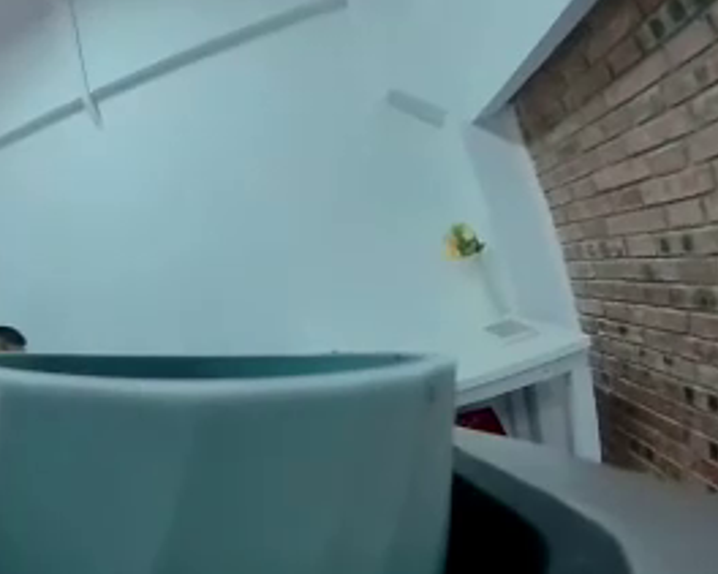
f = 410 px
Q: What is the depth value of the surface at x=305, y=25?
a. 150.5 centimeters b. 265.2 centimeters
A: a
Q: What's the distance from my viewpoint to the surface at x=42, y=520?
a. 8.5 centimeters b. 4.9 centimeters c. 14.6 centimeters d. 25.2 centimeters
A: b
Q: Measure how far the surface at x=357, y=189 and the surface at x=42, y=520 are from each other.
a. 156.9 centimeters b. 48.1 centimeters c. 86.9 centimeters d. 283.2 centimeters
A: a
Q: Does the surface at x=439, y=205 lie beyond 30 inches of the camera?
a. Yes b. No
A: a
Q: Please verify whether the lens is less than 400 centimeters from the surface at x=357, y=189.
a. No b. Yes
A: b
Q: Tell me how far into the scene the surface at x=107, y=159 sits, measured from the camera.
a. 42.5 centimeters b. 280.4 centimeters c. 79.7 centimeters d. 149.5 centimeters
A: d
